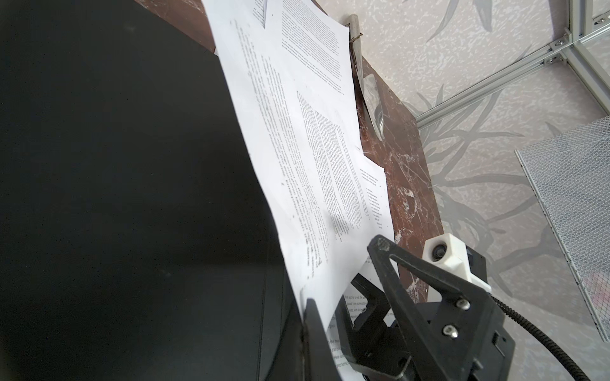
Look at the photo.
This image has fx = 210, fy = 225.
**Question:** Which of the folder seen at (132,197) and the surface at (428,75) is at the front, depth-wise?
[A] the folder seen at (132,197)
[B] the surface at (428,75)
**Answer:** [A] the folder seen at (132,197)

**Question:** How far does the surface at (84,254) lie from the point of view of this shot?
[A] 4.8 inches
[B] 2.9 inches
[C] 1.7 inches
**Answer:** [A] 4.8 inches

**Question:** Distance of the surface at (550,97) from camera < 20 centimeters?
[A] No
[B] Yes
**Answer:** [A] No

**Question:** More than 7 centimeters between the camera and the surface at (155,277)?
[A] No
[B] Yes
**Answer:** [B] Yes

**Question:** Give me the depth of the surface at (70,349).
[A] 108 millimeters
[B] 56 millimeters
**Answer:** [A] 108 millimeters

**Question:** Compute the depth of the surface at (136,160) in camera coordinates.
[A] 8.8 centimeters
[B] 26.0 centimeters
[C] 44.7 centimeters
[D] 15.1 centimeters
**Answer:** [D] 15.1 centimeters

